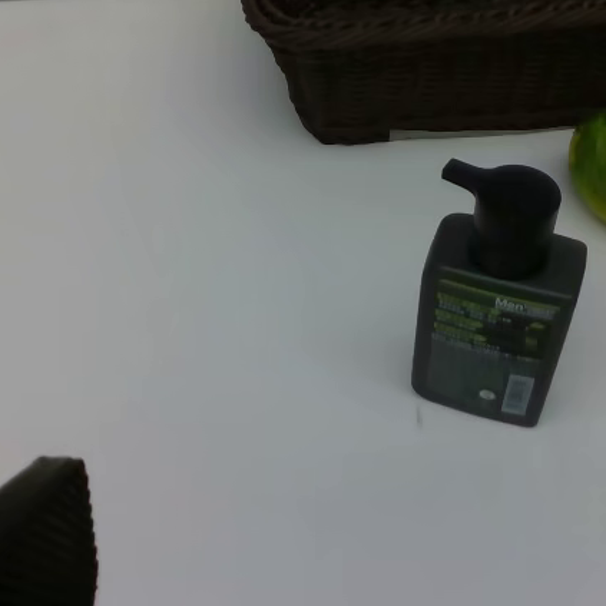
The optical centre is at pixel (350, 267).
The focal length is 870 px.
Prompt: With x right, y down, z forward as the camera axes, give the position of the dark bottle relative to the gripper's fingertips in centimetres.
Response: (5.7, -2.6, 22.2)

